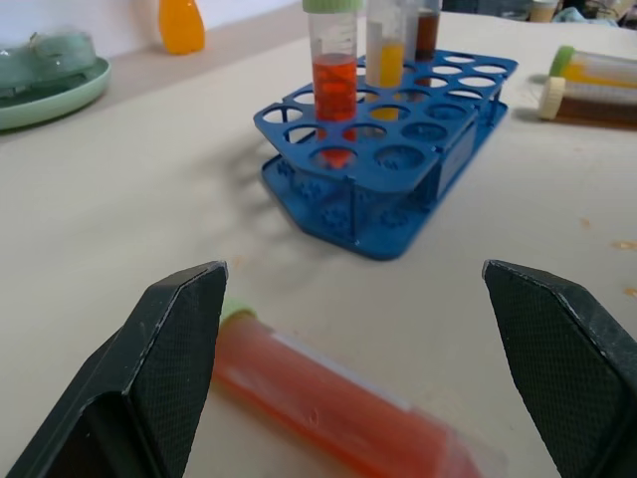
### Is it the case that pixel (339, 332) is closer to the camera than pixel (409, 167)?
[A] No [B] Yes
B

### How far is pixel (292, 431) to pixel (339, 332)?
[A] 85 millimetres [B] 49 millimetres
B

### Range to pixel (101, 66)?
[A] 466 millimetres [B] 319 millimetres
A

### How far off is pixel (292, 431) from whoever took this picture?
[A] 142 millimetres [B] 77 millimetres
A

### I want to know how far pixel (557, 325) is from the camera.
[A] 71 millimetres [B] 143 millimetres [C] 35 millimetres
A

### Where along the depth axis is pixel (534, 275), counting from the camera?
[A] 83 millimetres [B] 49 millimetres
A

